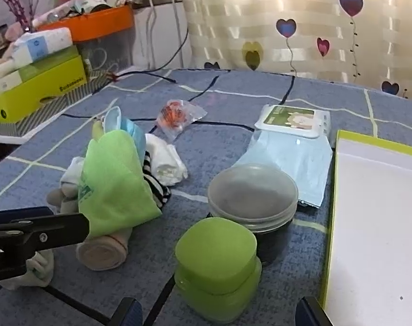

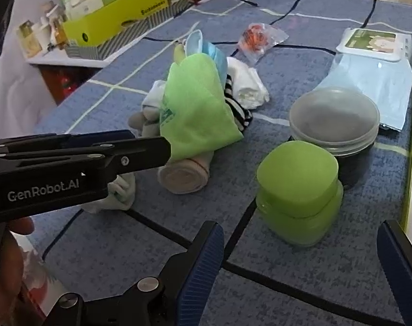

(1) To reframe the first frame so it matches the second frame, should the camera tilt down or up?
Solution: down
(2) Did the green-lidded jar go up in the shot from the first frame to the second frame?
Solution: yes
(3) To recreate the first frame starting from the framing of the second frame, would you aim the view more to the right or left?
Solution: right
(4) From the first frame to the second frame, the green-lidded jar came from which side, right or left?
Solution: left
